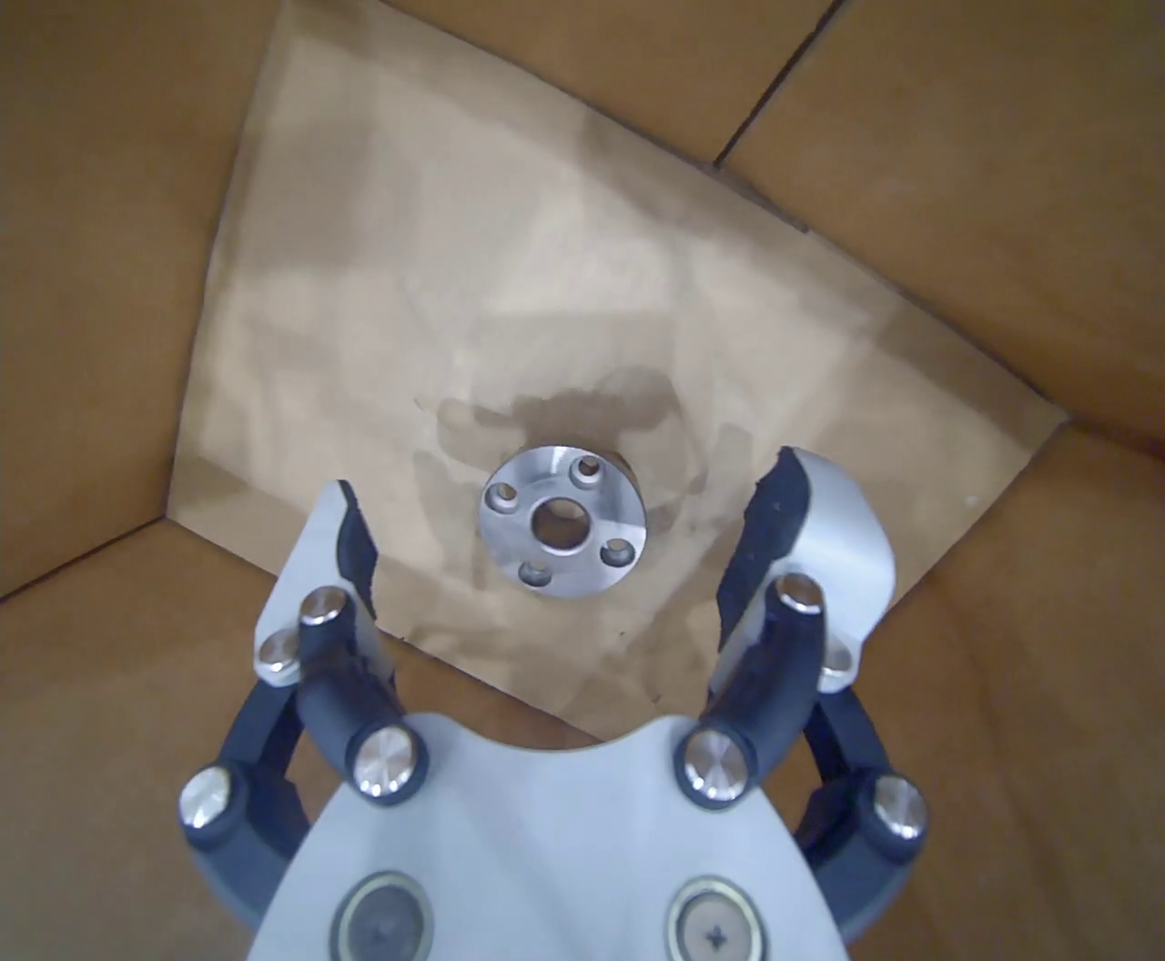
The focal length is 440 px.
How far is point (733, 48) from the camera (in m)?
0.071
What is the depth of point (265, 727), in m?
0.074
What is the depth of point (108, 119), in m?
0.098
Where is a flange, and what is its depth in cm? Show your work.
Position in the image: (560, 515)
Endpoints: (479, 520), (645, 520)
Size in pixels = 645 - 479 = 166 px
True size: about 5.4 cm
Distance = focal length * true size / size in pixels = 440 * 5.4 / 166 = 14.3 cm
